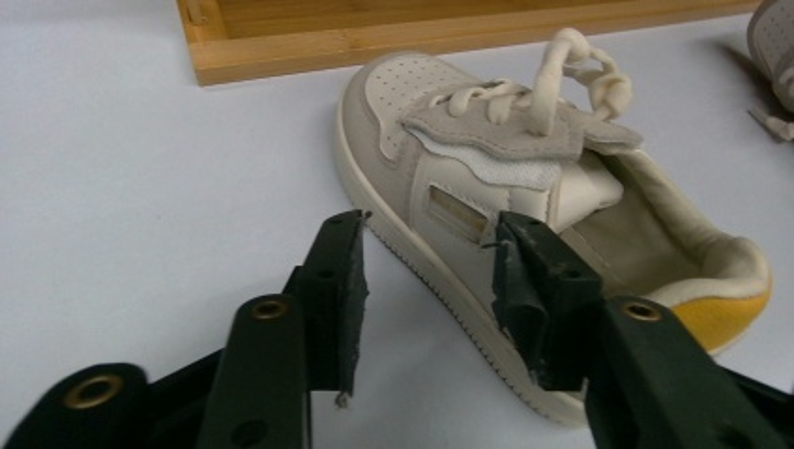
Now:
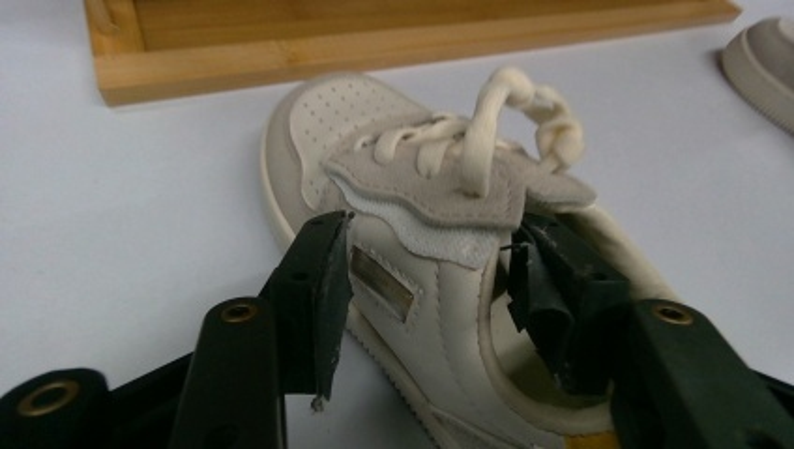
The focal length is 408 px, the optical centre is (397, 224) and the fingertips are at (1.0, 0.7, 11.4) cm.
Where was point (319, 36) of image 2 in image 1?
[377, 25]
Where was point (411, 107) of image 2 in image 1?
[469, 79]
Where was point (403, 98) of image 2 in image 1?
[461, 72]
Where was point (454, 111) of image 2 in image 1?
[510, 78]
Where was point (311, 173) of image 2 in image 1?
[389, 130]
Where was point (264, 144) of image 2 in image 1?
[341, 111]
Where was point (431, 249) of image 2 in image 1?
[503, 178]
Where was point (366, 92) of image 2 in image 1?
[430, 67]
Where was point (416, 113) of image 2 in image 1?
[475, 83]
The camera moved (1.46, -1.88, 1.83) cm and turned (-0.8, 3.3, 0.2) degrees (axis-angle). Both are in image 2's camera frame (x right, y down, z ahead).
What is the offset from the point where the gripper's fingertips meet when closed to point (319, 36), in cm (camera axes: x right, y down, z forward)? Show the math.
In image 1: (377, 25)
Lens distortion: small
With the camera's turn undone = (377, 25) rotated by (0.8, -3.3, -0.2) degrees = (352, 17)
Disparity in x = 352 - 319 = 33 px
Pixels from centre = 352 - 397 = -45 px
Depth = (focal length * move right - pixels from centre * move ahead) / disparity = (408 * 1.46 - (-45) * 1.83) / 33 = (595.68 - (-82.35)) / 33 = 678.03 / 33 = 20.5 cm
Right of the camera = (x - centre x) * depth / focal length = (319 - 397) * 20.5 / 408 = -3.9 cm
Down from the camera = (y - centre y) * depth / focal length = (36 - 224) * 20.5 / 408 = -9.4 cm
From the fingertips = (right, down, depth) - fingertips = (-3.9, -9.4, 20.5) - (1.0, 0.7, 11.4) = (-4.9, -10.1, 9.1) cm
Would the fingertips close on that exact spot? no
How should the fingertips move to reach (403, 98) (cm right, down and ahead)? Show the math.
In image 1: (461, 72)
Lens distortion: small
With the camera's turn undone = (461, 72) rotated by (0.8, -3.3, -0.2) degrees = (437, 66)
Disparity in x = 437 - 403 = 34 px
Pixels from centre = 437 - 397 = 40 px
Depth = (focal length * move right - pixels from centre * move ahead) / disparity = (408 * 1.46 - 40 * 1.83) / 34 = (595.68 - 73.2) / 34 = 522.48 / 34 = 15.4 cm
Right of the camera = (x - centre x) * depth / focal length = (403 - 397) * 15.4 / 408 = 0.2 cm
Down from the camera = (y - centre y) * depth / focal length = (98 - 224) * 15.4 / 408 = -4.8 cm
From the fingertips = (right, down, depth) - fingertips = (0.2, -4.8, 15.4) - (1.0, 0.7, 11.4) = (-0.8, -5.5, 4.0) cm
Would the fingertips close on that exact spot? no
